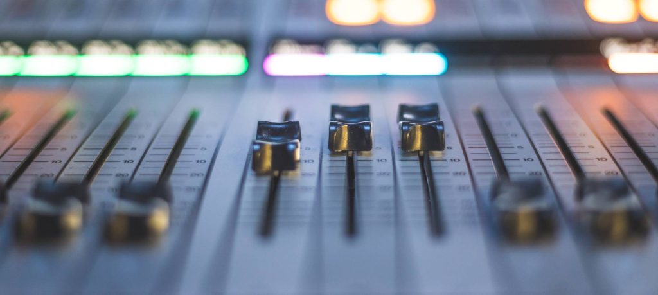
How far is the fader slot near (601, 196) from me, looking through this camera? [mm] 266 mm
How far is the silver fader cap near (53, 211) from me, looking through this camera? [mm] 267 mm
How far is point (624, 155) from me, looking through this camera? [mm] 308 mm
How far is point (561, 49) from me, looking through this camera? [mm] 366 mm
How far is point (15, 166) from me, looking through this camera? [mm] 306 mm
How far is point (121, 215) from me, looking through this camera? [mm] 267 mm
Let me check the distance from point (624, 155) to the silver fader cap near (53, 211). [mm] 165 mm
